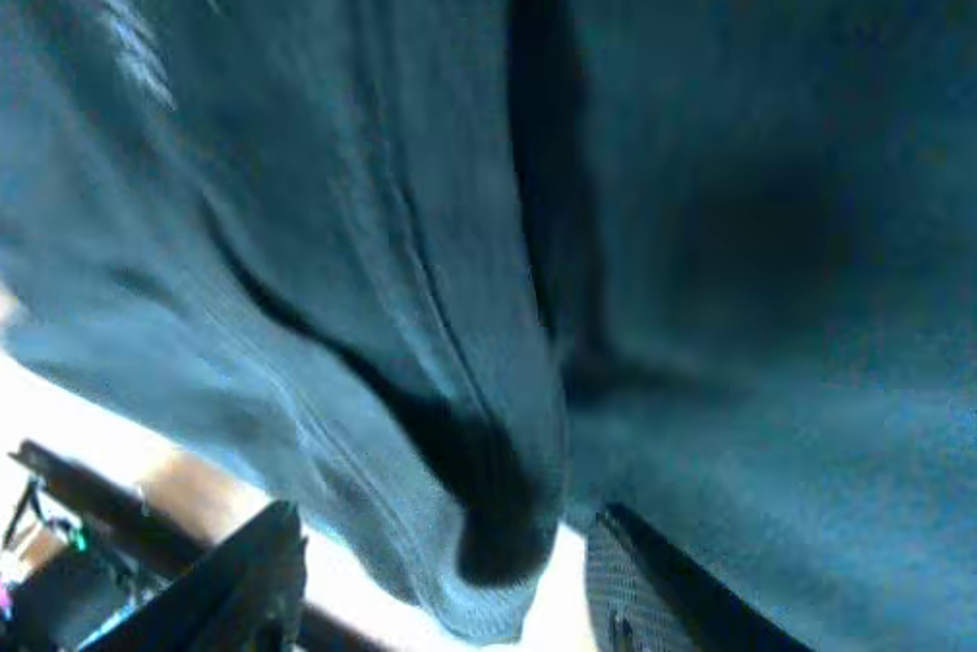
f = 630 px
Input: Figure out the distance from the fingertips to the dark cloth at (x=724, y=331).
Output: About 2.1 in.
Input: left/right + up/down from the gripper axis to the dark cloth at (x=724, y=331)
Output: Right by 1.7 in; up by 1.1 in.
